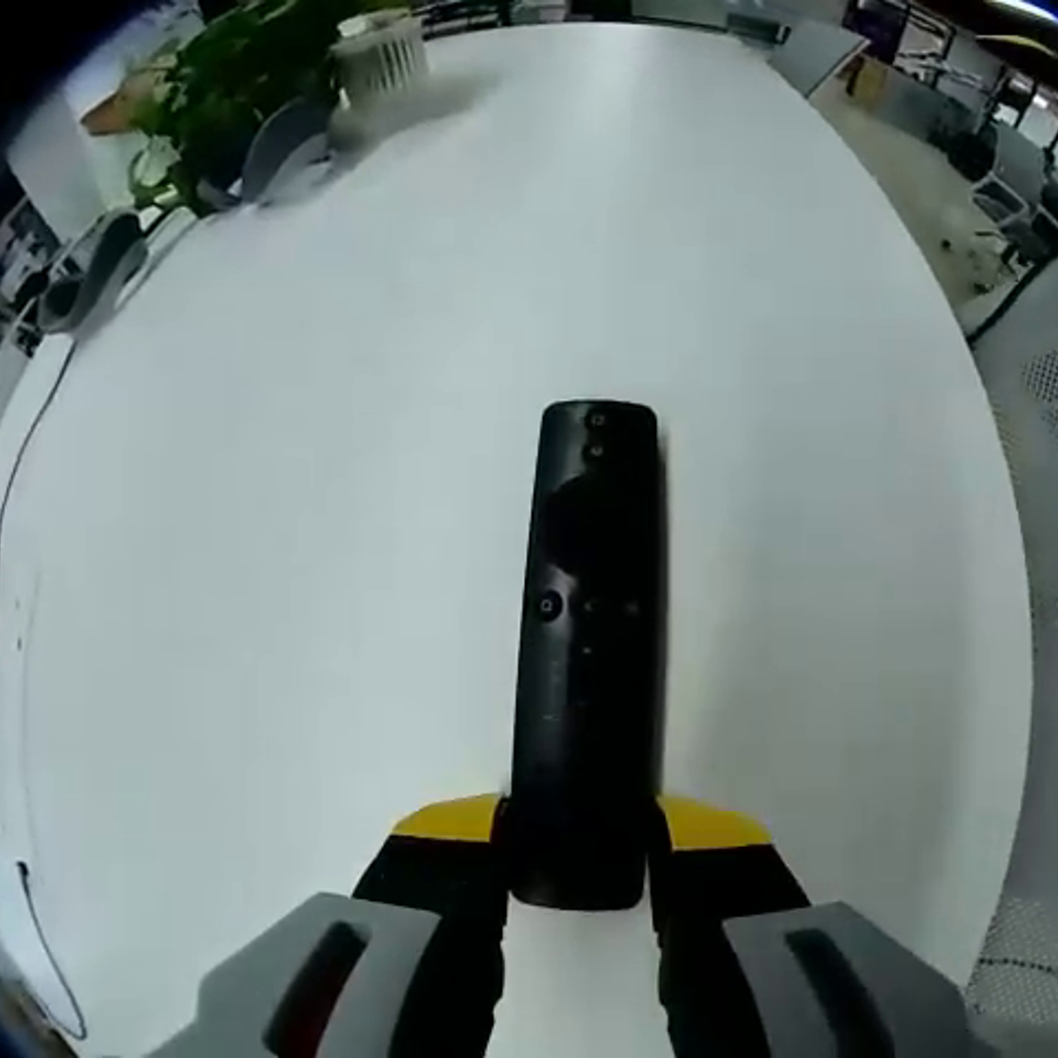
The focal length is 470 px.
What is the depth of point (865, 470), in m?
0.150
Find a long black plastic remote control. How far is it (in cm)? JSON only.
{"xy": [576, 821], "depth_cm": 10.1}
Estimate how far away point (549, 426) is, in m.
0.133
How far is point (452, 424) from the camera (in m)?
0.157
